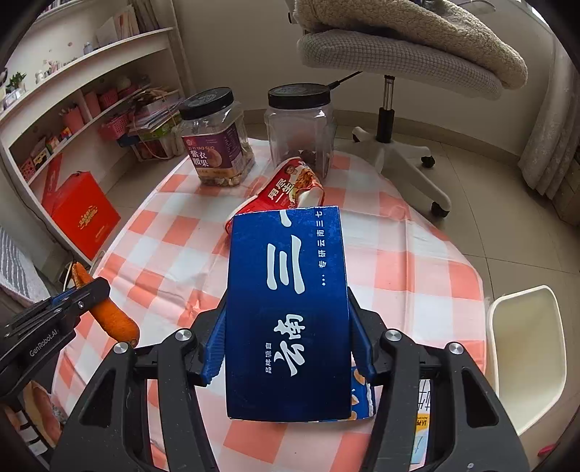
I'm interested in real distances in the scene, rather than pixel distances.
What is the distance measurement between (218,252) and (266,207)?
92 mm

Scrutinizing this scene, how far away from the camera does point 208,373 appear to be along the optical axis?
0.212 ft

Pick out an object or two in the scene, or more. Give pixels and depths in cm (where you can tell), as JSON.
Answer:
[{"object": "clear jar", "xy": [300, 123]}, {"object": "purple-labelled nut jar", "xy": [217, 145], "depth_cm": 31.8}, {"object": "blue carton", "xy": [286, 309], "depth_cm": 9.7}, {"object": "crumpled red snack bag", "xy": [286, 189], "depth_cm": 29.7}]

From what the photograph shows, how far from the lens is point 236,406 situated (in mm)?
79

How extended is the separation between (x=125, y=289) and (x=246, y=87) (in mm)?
1167

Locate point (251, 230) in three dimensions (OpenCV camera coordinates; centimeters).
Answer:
(-2.0, -0.4, 11.4)

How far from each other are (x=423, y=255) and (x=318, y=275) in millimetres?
230

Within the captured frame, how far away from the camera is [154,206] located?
0.393 meters

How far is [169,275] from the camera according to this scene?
11.24 inches

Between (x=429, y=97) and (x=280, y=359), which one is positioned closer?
(x=280, y=359)

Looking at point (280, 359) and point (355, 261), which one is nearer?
point (280, 359)

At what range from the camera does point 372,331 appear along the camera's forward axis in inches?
3.20

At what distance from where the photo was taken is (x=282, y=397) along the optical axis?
8.0cm

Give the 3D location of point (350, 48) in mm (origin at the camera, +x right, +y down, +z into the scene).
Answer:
(95, -299, 251)

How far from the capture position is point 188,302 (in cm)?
25.9

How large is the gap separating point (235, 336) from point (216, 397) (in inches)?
6.49

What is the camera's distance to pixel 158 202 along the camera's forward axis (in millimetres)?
399

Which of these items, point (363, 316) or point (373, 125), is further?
point (373, 125)
